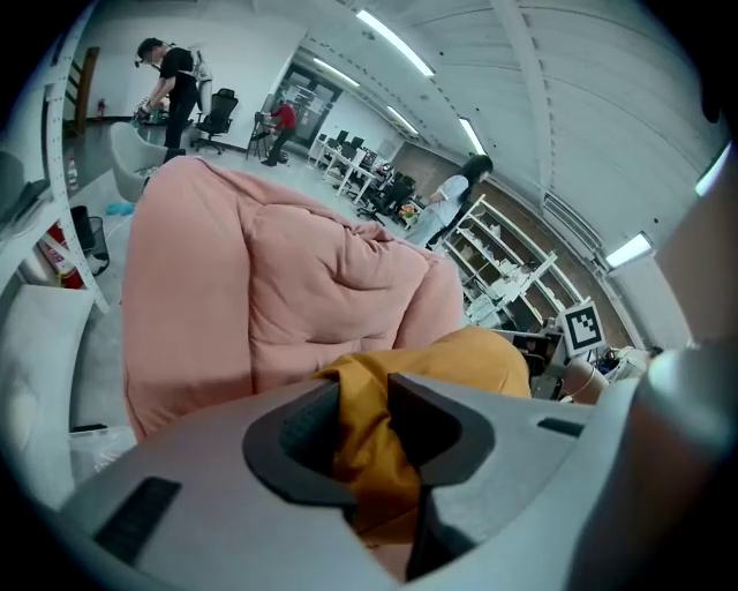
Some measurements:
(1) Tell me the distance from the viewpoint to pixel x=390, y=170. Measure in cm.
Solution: 370.3 cm
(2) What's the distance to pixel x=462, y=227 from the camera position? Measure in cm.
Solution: 382.8 cm
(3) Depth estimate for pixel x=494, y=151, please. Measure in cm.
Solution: 258.6 cm
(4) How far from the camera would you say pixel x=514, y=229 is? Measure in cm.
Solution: 297.1 cm
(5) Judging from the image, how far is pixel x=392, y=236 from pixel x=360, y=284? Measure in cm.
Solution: 13.9 cm
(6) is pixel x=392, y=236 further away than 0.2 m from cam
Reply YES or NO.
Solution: YES
